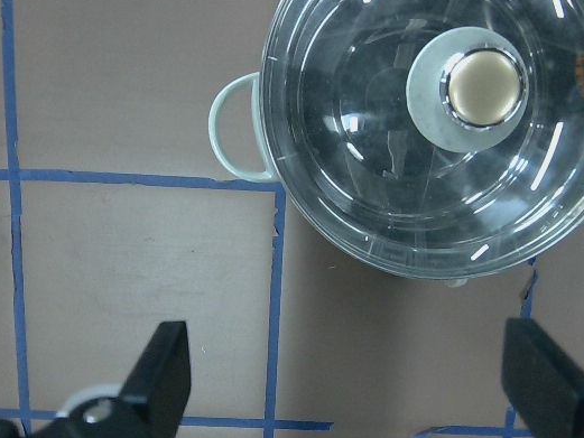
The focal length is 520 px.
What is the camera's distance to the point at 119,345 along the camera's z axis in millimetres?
507

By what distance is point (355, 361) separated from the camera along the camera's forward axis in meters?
0.508

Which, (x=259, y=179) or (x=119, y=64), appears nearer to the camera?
(x=259, y=179)

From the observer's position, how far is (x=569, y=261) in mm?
485

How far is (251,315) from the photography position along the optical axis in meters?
0.499

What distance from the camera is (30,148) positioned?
468 millimetres

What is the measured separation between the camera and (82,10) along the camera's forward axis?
443 millimetres

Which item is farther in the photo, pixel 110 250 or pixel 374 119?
pixel 110 250

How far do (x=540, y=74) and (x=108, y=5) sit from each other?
1.146ft

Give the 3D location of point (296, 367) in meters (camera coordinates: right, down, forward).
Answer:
(0.004, 0.144, 0.510)

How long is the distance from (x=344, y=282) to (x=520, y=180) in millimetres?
186

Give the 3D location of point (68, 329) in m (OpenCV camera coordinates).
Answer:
(-0.210, 0.105, 0.504)

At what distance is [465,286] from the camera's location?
49.2 centimetres

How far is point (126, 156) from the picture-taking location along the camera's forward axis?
469 millimetres

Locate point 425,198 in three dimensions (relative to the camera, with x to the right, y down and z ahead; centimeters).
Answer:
(10.6, -1.6, 41.5)

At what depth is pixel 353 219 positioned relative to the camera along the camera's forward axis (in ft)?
1.205

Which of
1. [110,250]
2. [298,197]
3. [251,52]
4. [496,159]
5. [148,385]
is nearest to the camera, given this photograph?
[148,385]

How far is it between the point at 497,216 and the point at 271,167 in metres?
0.167

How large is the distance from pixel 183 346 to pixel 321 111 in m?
0.294

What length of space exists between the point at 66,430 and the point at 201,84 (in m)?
0.392

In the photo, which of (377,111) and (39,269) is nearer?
(377,111)

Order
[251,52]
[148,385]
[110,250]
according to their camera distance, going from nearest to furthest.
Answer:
1. [148,385]
2. [251,52]
3. [110,250]

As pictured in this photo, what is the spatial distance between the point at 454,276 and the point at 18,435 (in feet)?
0.944
